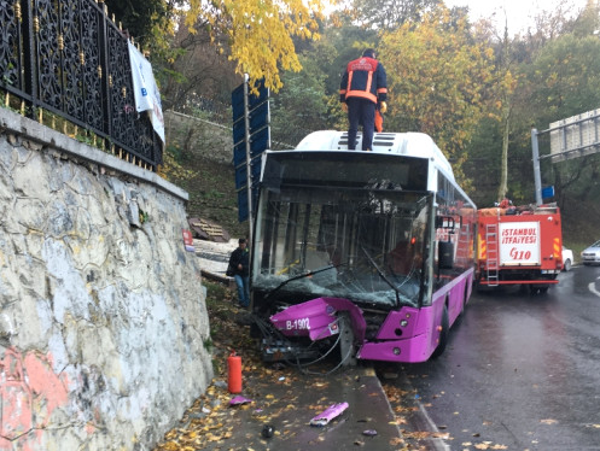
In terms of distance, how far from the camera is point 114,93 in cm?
633

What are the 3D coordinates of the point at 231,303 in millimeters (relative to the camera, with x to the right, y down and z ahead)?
(-1551, 1754, 12609)

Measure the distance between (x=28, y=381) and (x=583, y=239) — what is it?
45.6 meters

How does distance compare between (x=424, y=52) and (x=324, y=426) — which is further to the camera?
(x=424, y=52)

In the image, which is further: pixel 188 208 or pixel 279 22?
pixel 188 208

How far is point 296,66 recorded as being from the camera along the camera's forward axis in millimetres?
9893

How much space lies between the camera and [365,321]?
8.17 metres

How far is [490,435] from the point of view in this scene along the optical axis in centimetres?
608

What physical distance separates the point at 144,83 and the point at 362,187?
3.39 meters

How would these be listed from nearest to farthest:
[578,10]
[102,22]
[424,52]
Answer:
[102,22] → [424,52] → [578,10]

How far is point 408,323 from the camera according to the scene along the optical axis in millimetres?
8078

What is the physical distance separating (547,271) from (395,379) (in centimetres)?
1265

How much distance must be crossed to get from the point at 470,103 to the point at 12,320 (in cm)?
3058

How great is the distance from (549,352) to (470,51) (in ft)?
82.4

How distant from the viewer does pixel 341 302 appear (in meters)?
8.12

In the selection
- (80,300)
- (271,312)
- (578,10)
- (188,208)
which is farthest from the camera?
(578,10)

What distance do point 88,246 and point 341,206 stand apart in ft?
14.7

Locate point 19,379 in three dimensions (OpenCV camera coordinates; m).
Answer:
(-1.73, 0.95, 3.40)

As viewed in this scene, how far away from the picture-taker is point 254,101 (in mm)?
13188

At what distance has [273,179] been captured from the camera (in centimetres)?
871

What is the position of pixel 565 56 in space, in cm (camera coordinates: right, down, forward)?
(1784, -1138, 3923)

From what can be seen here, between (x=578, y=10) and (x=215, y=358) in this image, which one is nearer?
(x=215, y=358)

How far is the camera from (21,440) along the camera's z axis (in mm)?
3280
